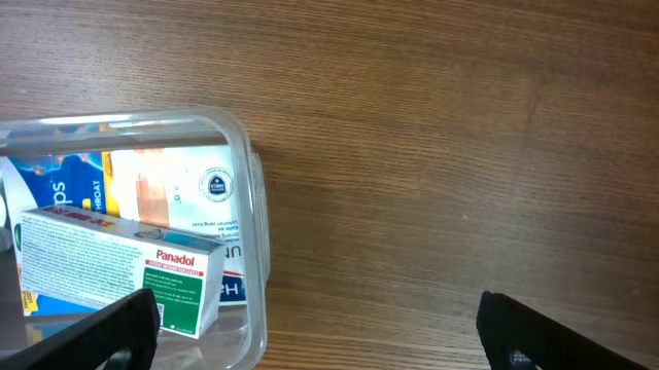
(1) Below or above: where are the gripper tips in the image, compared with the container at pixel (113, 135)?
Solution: The gripper tips appear below the container at pixel (113, 135) in the image.
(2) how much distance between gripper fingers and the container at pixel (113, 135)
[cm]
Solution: The gap from the gripper tips to the container at pixel (113, 135) is around 19 cm.
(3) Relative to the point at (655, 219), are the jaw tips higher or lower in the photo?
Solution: The jaw tips are lower in the photo.
